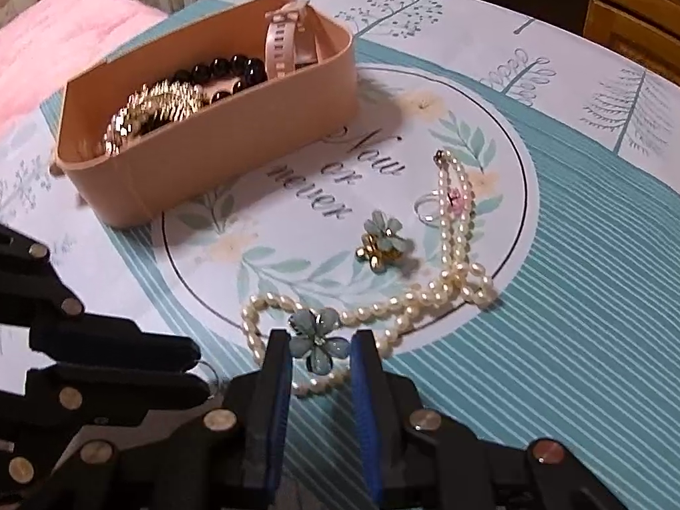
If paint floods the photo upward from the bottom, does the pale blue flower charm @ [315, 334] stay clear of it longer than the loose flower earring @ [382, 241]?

No.

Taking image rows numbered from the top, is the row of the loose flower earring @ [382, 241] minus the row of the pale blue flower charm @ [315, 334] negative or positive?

Negative.

